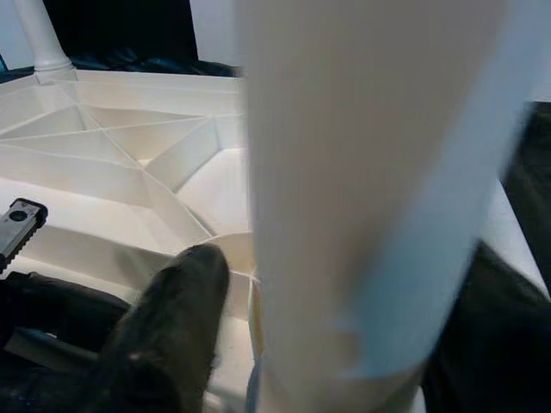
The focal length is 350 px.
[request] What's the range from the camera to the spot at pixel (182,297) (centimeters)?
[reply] Around 6.7 centimeters
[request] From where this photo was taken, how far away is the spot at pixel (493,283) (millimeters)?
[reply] Around 61 millimeters
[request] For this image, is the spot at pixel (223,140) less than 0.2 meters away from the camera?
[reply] No
